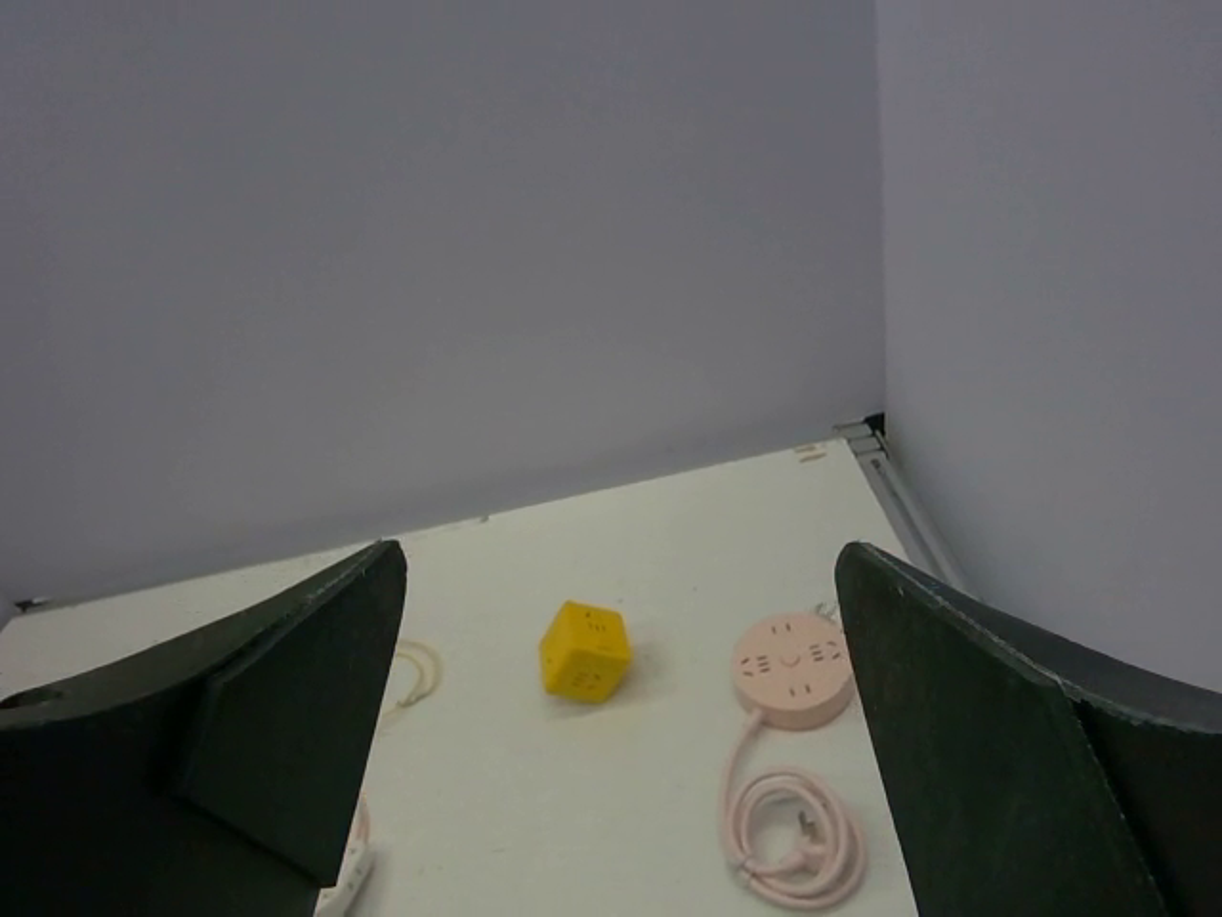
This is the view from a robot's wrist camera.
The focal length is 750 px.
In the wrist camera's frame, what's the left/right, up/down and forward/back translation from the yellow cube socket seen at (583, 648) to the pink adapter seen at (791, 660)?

right by 17.4 cm, down by 1.0 cm, back by 0.2 cm

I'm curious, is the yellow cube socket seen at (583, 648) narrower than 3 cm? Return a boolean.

false

